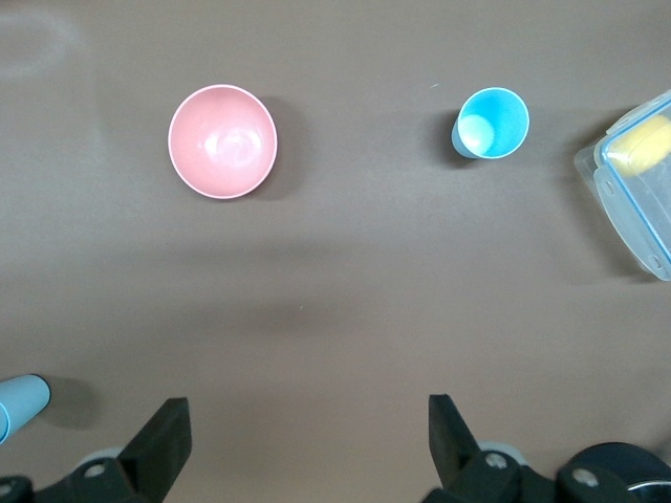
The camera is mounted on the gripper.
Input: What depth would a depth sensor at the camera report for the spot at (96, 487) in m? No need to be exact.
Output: 0.10 metres
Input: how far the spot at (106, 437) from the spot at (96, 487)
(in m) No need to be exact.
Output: 0.63 metres
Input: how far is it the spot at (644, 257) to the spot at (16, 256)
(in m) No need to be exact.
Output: 0.83 metres
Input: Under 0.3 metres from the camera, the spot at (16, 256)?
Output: no
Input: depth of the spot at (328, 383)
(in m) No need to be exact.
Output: 0.57 metres
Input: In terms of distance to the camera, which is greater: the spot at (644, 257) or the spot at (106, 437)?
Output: the spot at (106, 437)
